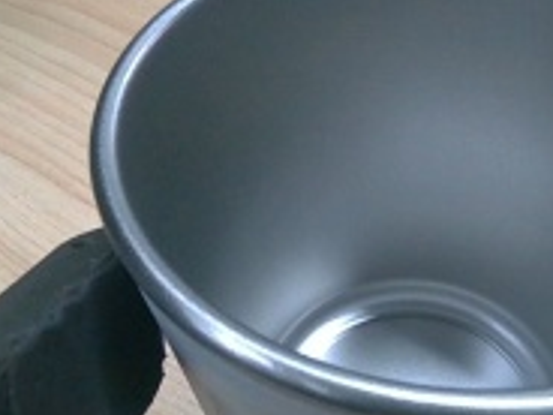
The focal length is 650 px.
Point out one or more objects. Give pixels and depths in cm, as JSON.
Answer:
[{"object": "mug", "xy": [452, 154], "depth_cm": 12.3}]

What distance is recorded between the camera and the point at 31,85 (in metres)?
0.283

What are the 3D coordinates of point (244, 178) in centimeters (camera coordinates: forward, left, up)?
(10.9, 0.5, 0.5)

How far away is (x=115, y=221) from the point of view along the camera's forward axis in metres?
0.067

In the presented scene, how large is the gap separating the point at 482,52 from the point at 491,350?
0.061 metres

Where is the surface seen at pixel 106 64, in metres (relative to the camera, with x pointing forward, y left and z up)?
(0.285, 0.068, 0.059)

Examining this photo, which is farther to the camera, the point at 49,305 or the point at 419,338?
the point at 419,338

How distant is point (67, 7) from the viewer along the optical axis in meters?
0.318

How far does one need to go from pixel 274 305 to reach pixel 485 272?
4.4 cm

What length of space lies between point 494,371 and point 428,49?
0.064 metres

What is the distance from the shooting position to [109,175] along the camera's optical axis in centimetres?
7.2

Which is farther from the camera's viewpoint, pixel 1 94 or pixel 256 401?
pixel 1 94

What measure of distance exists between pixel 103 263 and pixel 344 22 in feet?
0.179

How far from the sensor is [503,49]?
0.351 ft

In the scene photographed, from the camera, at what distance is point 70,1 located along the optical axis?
1.050 feet

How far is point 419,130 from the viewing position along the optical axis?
0.401ft

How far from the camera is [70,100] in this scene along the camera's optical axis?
27.4cm

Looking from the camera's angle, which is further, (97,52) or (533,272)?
(97,52)
